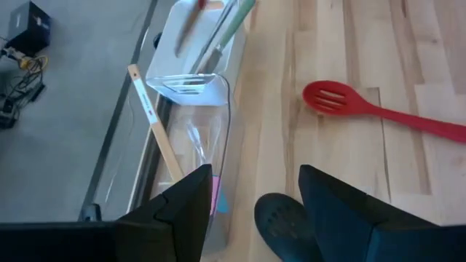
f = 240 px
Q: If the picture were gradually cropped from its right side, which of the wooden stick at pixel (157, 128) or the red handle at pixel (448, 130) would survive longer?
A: the wooden stick
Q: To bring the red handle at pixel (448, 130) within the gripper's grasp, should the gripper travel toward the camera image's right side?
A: yes
